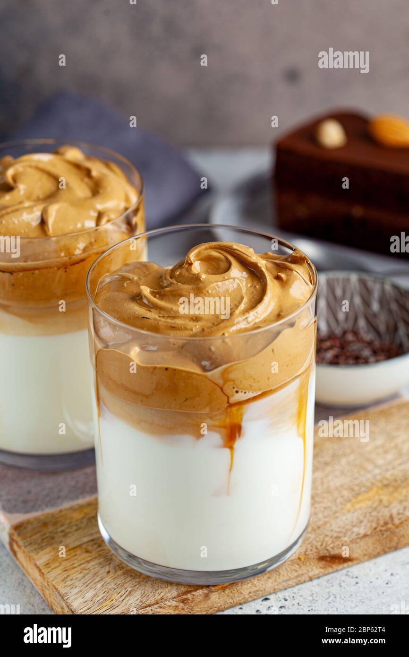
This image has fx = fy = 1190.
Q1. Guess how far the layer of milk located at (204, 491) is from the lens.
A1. About 40.2 centimetres from the camera.

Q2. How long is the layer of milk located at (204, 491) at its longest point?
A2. Best guess, 7.3 centimetres.

